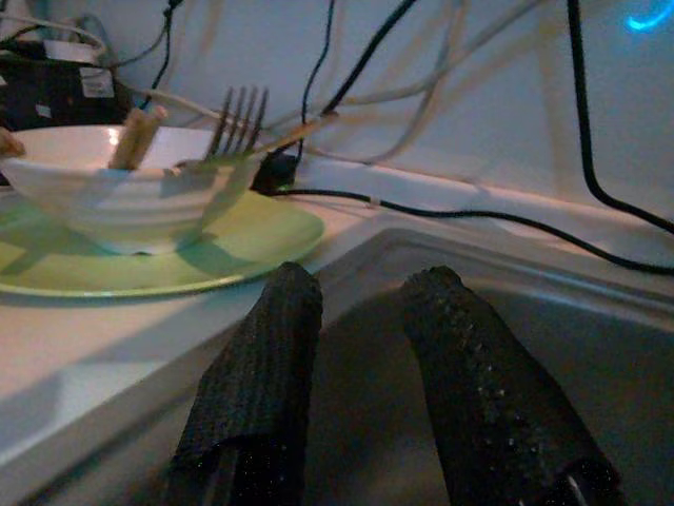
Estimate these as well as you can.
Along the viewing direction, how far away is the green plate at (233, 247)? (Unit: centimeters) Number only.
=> 28.5
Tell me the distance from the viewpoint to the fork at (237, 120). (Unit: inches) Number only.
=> 7.8
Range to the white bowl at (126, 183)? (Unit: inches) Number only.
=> 8.4
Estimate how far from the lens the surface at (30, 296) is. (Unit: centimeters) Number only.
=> 22.6
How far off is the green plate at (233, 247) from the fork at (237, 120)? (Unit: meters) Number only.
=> 0.108
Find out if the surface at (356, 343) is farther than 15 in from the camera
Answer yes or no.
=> No
